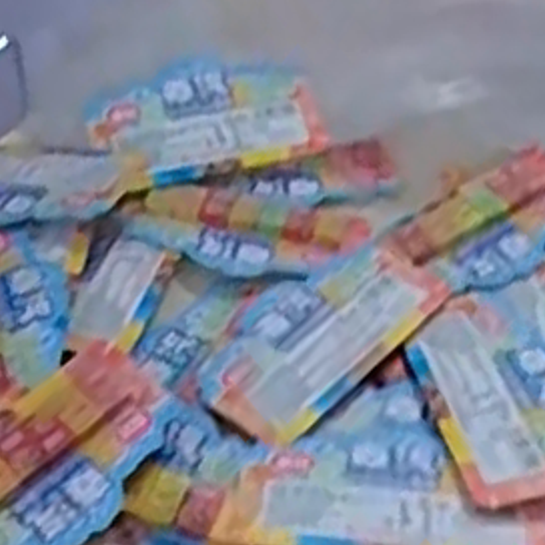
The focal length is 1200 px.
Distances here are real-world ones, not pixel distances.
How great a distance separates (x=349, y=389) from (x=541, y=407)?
9.7cm

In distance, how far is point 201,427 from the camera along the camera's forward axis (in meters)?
0.598

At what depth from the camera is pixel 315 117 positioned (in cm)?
75.0

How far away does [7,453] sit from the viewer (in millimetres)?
565

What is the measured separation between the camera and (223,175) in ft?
2.401

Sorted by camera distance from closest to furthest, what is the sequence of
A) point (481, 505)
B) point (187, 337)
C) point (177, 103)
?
point (481, 505) → point (187, 337) → point (177, 103)

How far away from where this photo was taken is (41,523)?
553mm

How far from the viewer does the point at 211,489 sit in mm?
571

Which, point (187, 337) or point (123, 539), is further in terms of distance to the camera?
point (187, 337)

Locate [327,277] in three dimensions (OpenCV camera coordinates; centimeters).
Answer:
(3.1, 0.3, 67.2)

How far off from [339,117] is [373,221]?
0.076 meters

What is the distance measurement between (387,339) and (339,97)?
0.606 ft

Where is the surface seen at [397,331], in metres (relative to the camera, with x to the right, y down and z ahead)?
(0.066, 0.031, 0.638)

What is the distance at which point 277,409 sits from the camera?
60.7 cm

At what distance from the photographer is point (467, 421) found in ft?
1.922

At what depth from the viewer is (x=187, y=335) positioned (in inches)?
26.01

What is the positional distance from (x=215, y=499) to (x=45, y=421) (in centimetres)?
9.0

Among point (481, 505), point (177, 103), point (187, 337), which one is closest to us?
point (481, 505)

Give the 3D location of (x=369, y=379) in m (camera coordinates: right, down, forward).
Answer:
(0.050, 0.056, 0.621)

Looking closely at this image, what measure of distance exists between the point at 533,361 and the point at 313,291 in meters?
0.126

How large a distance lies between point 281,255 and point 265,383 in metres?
0.099
